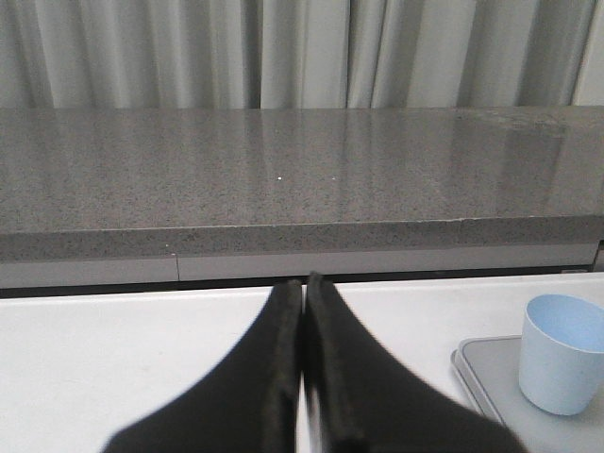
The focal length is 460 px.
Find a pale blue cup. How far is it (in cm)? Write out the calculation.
Location: (561, 377)
Opposite edges: (561, 294), (561, 414)
Size in the image = 414 - 294 = 120 px
Actual size ≈ 10.0 cm
Distance = focal length · actual size / size in the image = 460 · 10.0 / 120 = 38.3 cm
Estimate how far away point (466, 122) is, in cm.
105.4
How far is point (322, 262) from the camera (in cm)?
62.3
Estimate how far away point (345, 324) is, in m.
0.096
